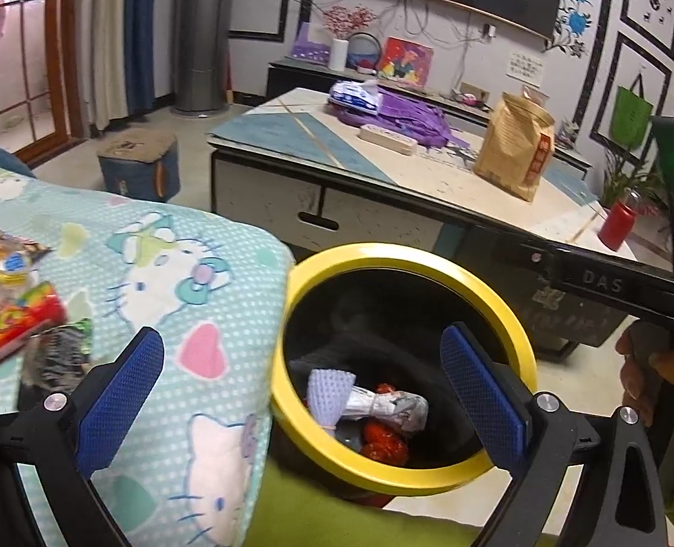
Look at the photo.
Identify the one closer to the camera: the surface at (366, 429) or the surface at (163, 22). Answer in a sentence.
Between the surface at (366, 429) and the surface at (163, 22), the lens is nearest to the surface at (366, 429).

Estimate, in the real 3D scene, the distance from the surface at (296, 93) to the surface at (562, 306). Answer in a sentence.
The surface at (296, 93) and the surface at (562, 306) sit about 117.3cm from each other.

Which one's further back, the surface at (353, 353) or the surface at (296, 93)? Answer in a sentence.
In terms of distance to the camera, between the surface at (353, 353) and the surface at (296, 93) the larger belongs to the surface at (296, 93).

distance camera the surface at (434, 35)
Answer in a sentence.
The camera's distance to the surface at (434, 35) comes out to 166.1cm.

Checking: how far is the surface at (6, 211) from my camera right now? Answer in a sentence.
The range from the camera to the surface at (6, 211) is 22.2cm.

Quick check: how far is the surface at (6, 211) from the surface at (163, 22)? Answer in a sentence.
The distance of the surface at (6, 211) from the surface at (163, 22) is about 224.2cm.

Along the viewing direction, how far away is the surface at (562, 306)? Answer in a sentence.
The photo places the surface at (562, 306) at a depth of 78.9cm.

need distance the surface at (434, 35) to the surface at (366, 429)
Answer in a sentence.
The Euclidean distance from the surface at (434, 35) to the surface at (366, 429) measures 213.3cm.

